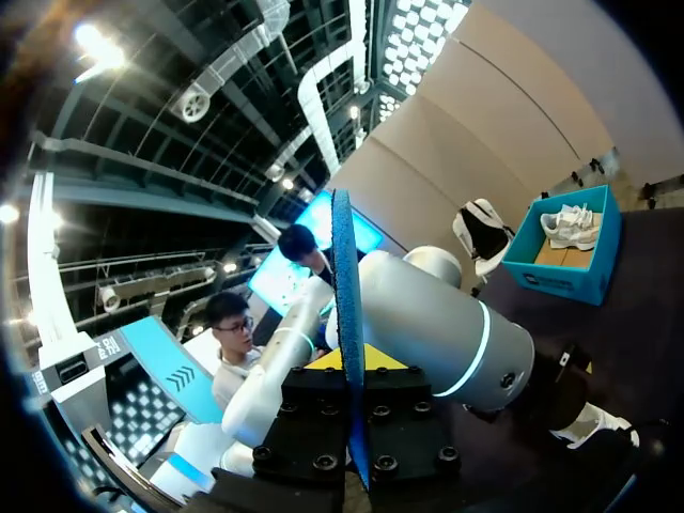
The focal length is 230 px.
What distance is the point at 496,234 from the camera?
1519 millimetres

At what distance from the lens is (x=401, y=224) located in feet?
6.484

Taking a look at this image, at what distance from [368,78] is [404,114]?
5.411m

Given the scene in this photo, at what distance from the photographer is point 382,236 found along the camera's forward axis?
6.113 feet

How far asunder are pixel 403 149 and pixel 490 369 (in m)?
2.111

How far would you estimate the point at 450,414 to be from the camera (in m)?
0.547

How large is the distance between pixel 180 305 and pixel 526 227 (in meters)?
8.999

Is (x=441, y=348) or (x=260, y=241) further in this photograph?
(x=260, y=241)

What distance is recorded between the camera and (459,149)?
186.9 centimetres

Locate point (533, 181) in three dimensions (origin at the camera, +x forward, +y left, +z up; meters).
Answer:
(1.788, -1.937, 0.898)

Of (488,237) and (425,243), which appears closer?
(488,237)

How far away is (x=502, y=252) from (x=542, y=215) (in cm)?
106.1

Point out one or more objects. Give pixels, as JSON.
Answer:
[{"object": "insole", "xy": [344, 278]}]

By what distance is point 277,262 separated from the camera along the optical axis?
1767 mm

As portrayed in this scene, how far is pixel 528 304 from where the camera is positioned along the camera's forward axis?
22.60 inches

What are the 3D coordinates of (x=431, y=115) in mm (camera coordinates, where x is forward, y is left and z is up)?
(1836, -746, 1484)

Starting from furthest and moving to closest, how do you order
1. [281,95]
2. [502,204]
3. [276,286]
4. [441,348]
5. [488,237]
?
[281,95] > [502,204] > [276,286] > [488,237] > [441,348]

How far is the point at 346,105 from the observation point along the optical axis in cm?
606.7
